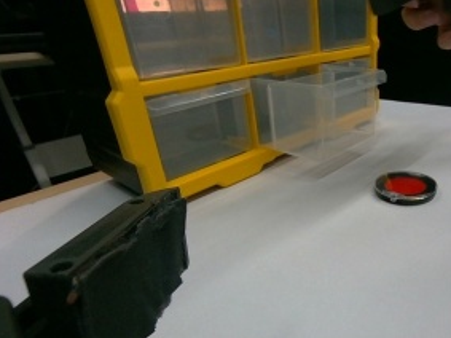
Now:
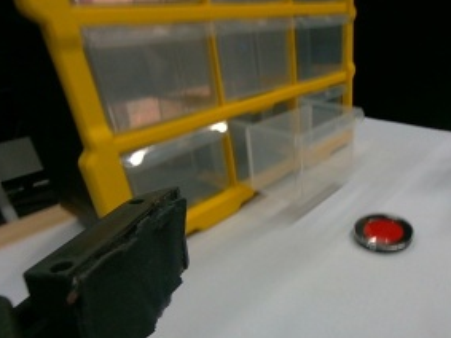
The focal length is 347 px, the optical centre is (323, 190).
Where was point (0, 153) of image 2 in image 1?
[47, 148]
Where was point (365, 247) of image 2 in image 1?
[386, 200]
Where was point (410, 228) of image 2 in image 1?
[433, 184]
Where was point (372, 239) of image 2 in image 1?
[393, 193]
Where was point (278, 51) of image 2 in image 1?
[300, 16]
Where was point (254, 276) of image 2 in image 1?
[272, 223]
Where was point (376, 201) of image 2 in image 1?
[400, 162]
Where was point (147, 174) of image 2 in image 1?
[172, 126]
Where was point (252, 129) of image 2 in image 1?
[274, 86]
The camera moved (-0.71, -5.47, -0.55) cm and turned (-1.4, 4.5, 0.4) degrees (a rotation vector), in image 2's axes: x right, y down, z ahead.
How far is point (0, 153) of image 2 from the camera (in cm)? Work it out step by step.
Same point in image 1: (47, 148)
Lens distortion: small
Corrected for the turn = (47, 148) rotated by (1.4, -4.5, -0.4) degrees = (-2, 138)
Shift in y = 138 - 153 = -15 px
Pixels from centre = 138 - 190 = -52 px
Depth = (focal length * move down - pixels from centre * move ahead) / shift = (347 * (-5.47) - (-52) * (-0.55)) / (-15) = (-1898.09 - 28.6) / (-15) = -1926.69 / (-15) = 128.4 cm
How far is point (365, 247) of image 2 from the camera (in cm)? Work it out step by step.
Same point in image 1: (386, 200)
Lens distortion: small
Corrected for the turn = (386, 200) rotated by (1.4, -4.5, -0.4) degrees = (358, 191)
Shift in y = 191 - 247 = -56 px
Pixels from centre = 191 - 190 = 1 px
Depth = (focal length * move down - pixels from centre * move ahead) / shift = (347 * (-5.47) - 1 * (-0.55)) / (-56) = (-1898.09 - (-0.55)) / (-56) = -1897.54 / (-56) = 33.9 cm
